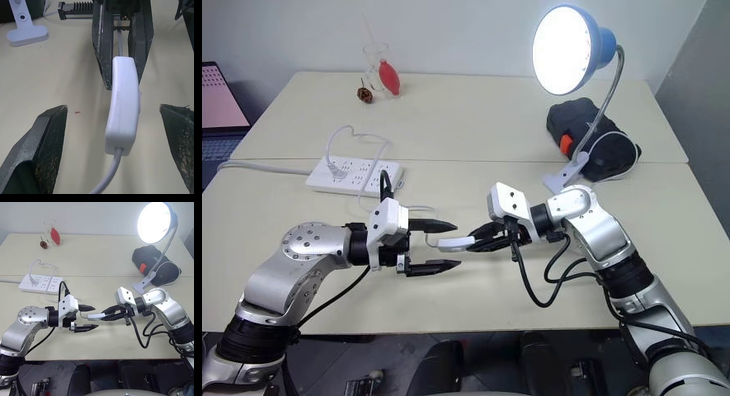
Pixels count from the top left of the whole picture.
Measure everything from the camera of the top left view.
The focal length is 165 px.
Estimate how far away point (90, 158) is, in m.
0.167
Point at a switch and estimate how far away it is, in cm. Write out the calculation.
Location: (123, 105)
Edges: (111, 104), (139, 107)
Size in pixels = √((139 - 111)² + (107 - 104)²) = 28 px
True size ≈ 1.5 cm
Depth = focal length × true size / size in pixels = 165 × 1.5 / 28 = 8.8 cm
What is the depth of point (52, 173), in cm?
7.3
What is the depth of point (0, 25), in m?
0.342
